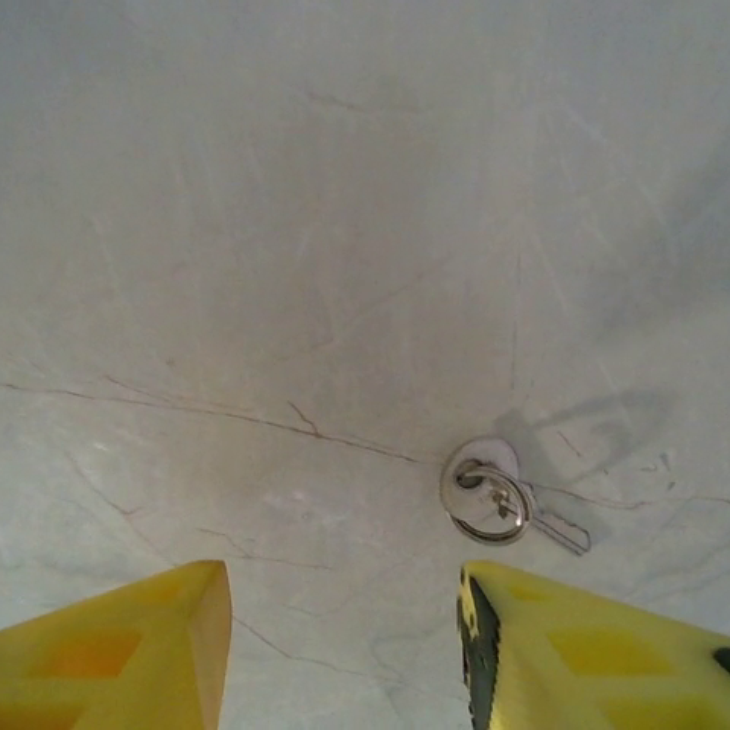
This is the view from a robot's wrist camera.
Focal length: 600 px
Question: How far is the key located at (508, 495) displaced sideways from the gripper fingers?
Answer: right by 3.0 cm

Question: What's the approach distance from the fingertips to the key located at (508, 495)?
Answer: approximately 2.0 cm

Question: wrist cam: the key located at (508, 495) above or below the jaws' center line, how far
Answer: up by 0.4 cm

